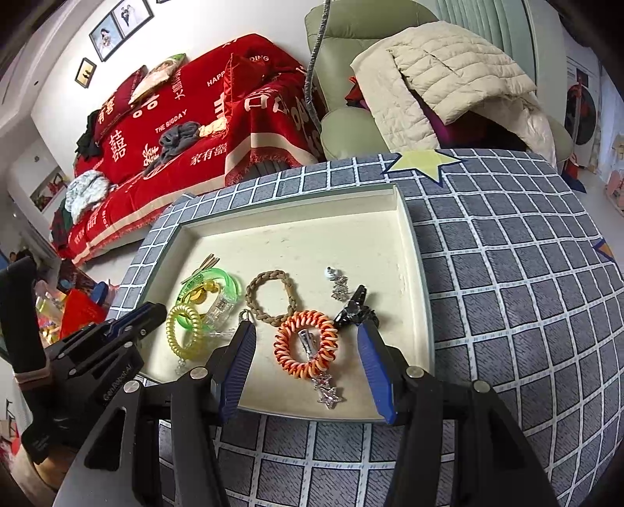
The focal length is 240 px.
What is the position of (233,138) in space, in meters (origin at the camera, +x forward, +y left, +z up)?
(0.761, 0.262, 0.469)

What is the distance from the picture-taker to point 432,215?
23.2 centimetres

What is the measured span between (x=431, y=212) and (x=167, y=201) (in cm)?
119.2

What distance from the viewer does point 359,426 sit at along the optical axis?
0.138 m

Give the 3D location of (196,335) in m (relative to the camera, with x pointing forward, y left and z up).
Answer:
(0.197, 0.099, -0.063)

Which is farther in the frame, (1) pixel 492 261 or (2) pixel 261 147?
(2) pixel 261 147

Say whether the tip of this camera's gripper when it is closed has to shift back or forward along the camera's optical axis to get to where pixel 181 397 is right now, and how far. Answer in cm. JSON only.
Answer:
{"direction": "back", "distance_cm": 6.7}

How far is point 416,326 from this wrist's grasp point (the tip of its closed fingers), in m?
0.089

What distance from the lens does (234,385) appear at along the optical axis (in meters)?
0.081

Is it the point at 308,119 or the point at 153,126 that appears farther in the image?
the point at 153,126

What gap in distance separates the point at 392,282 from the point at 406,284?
0.014 metres

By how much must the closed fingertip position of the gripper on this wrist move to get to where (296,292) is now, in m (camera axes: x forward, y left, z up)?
(0.091, 0.010, 0.013)

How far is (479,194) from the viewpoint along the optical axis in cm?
22.9

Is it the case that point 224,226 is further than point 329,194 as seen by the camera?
Yes

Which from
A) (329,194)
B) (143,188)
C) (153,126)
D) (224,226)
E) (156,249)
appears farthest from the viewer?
(153,126)

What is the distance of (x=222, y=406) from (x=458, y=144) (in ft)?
2.015

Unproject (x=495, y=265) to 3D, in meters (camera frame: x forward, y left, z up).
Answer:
(0.173, -0.178, 0.001)

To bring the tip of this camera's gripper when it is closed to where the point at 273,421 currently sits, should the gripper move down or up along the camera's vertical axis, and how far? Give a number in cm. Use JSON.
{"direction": "down", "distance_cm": 8.2}

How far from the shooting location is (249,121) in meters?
0.725

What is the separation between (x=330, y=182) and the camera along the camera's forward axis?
1.038 ft

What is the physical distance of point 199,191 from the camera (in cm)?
97.6

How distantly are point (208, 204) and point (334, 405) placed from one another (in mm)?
371

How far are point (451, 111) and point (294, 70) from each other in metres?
1.127

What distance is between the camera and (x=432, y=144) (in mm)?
419

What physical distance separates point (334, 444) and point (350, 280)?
138mm

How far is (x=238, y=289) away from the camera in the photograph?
0.242m

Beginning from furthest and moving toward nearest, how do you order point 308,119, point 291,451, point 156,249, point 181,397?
point 308,119 → point 156,249 → point 291,451 → point 181,397
